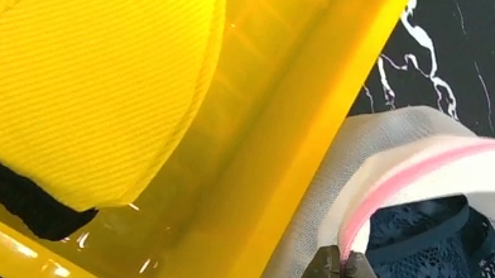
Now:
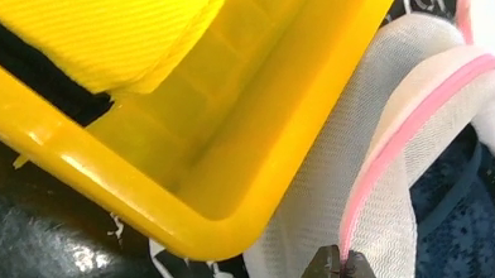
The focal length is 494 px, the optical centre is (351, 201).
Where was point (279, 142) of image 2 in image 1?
[248, 244]
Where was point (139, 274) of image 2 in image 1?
out of view
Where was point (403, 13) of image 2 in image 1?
[377, 76]
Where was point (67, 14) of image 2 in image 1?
[54, 145]
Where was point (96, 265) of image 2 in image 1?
out of view
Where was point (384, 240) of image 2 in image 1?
out of view
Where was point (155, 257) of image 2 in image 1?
out of view
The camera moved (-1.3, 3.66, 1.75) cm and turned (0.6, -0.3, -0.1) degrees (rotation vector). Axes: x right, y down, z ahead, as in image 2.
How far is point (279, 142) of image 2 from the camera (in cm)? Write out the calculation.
Match in image 1: (248, 244)
Lens distortion: small
Without the rotation = (248, 244) rotated by (-0.6, 0.3, 0.1) degrees = (251, 249)
Shift in y = 249 − 142 = 107 px
Pixels from centre = 249 − 201 = 48 px
Depth = (focal length × move down − pixels from centre × move ahead) ÷ shift = (494 × 3.66 − 48 × 1.75) ÷ 107 = (1808.04 − 84) ÷ 107 = 1724.04 ÷ 107 = 16.1 cm
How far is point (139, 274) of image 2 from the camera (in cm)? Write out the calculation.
Match in image 1: out of view, so can't triangulate
Depth ≈ 18.8 cm
